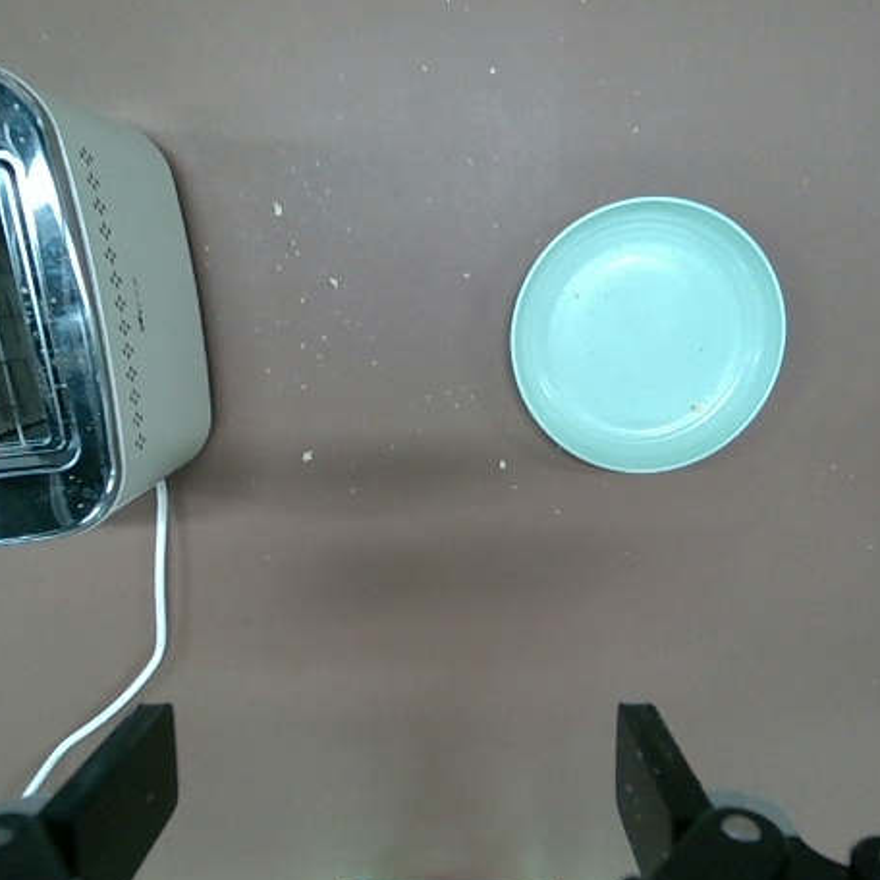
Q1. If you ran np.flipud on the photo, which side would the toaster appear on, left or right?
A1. left

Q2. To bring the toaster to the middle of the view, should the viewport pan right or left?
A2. left

